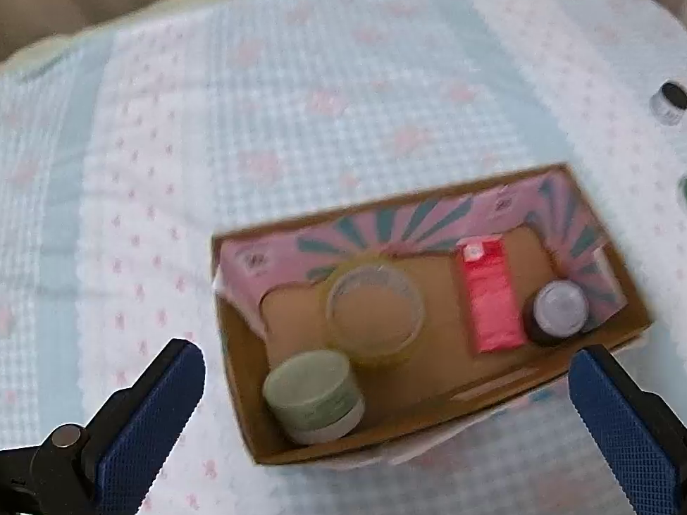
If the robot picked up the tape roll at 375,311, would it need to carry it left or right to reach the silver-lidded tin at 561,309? right
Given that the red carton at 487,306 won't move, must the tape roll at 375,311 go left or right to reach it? right
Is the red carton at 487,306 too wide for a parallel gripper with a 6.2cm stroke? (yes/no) No.
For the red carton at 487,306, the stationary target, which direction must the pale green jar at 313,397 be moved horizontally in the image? right
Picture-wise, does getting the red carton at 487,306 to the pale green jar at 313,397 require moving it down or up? down
